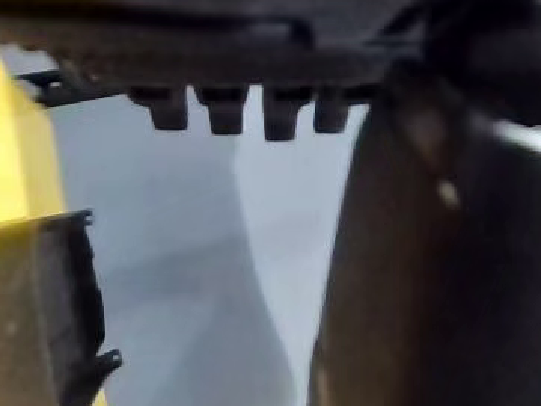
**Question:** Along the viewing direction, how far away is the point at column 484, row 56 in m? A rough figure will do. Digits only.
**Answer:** 0.05

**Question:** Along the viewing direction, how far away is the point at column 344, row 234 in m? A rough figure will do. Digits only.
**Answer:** 0.06

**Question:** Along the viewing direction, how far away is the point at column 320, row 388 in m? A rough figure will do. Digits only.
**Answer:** 0.07

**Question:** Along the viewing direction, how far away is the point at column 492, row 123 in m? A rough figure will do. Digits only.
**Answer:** 0.04

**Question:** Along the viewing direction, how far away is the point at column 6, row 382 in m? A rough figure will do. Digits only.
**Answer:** 0.27

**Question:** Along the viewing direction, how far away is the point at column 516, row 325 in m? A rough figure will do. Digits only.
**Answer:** 0.04

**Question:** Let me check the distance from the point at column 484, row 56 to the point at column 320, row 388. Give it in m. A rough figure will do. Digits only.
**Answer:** 0.05

